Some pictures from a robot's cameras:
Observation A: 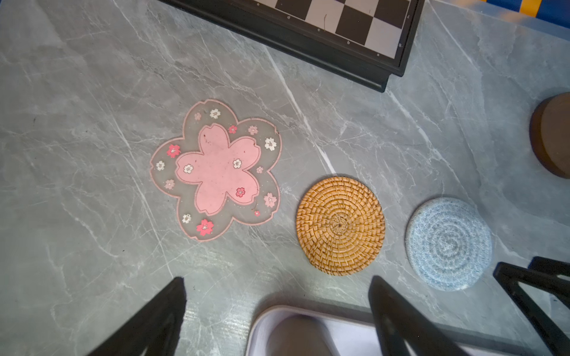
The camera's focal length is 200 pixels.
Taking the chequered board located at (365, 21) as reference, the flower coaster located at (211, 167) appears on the left side in the photo.
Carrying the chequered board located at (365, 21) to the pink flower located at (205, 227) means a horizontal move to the left in the frame.
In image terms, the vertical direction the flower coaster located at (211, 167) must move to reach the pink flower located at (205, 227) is down.
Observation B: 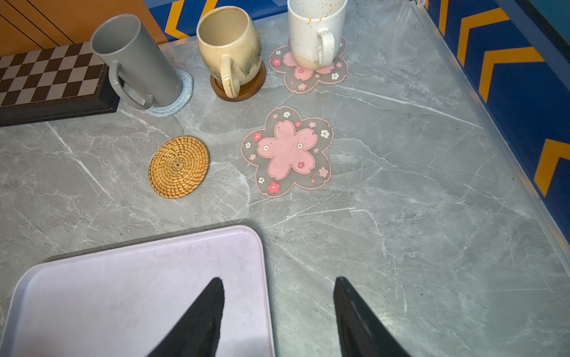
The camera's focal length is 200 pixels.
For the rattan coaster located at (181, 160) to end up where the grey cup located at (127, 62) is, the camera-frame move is 5.7cm left, 13.3cm up and 4.7cm back.
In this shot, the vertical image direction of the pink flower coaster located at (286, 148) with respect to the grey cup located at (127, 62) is down.
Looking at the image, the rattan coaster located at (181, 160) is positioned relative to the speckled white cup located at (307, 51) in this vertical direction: down.
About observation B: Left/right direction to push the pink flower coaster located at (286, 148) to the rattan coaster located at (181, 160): left.
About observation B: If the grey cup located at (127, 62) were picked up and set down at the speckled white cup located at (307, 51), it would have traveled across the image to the right.
